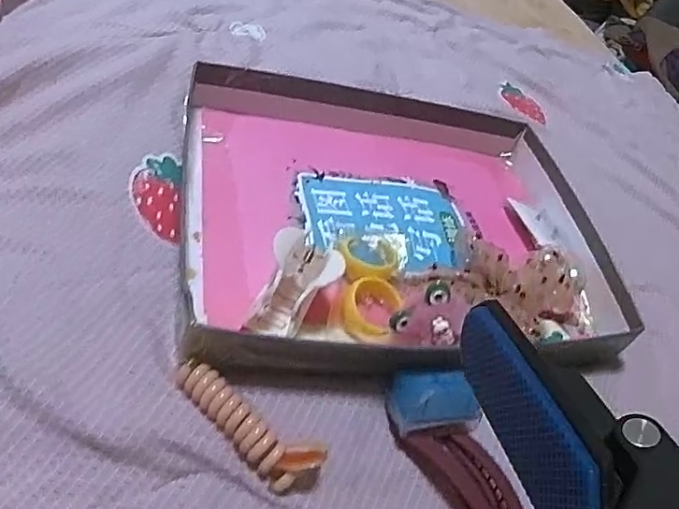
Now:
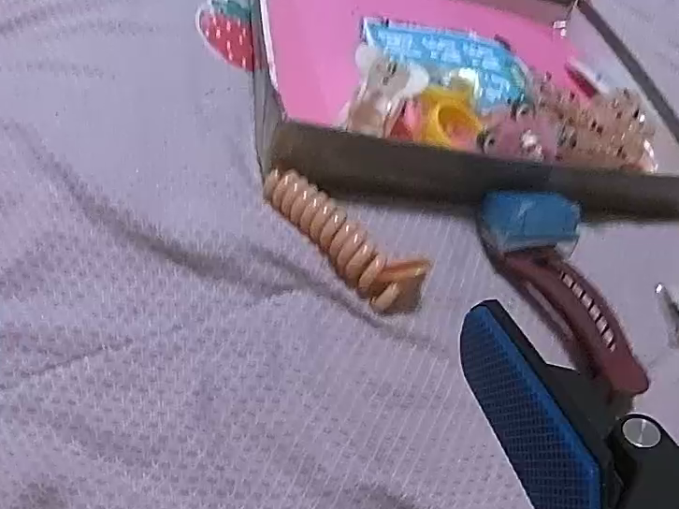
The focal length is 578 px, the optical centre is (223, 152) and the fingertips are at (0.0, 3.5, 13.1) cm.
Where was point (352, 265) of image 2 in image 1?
[253, 452]
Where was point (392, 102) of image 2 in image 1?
[306, 291]
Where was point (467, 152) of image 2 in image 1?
[375, 342]
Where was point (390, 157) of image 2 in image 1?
[298, 350]
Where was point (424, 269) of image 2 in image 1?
[319, 461]
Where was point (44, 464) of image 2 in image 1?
out of view
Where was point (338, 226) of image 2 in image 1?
[242, 418]
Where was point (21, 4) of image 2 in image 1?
out of view
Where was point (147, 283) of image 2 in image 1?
[67, 467]
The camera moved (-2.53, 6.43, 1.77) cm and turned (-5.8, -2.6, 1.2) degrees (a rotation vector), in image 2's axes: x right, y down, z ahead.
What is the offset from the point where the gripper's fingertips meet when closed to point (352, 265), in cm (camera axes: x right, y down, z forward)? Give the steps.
Same point in image 1: (253, 452)
Lens distortion: too large to triangulate
Depth by eye ≈ 22.6 cm
Right of the camera ≈ 5.2 cm
Down from the camera ≈ 4.5 cm
From the fingertips = (right, down, depth) - fingertips = (5.2, 4.5, 22.6) - (0.0, 3.5, 13.1) = (5.2, 1.0, 9.5) cm
If I closed now, would that point be between the fingertips? no
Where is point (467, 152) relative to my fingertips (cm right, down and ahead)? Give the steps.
Same point in image 1: (375, 342)
Lens distortion: too large to triangulate
Depth by eye ≈ 24.4 cm
Right of the camera ≈ 11.0 cm
Down from the camera ≈ 0.0 cm
From the fingertips = (right, down, depth) - fingertips = (11.0, 0.0, 24.4) - (0.0, 3.5, 13.1) = (11.0, -3.5, 11.3) cm
If I closed now, would that point be between the fingertips? no
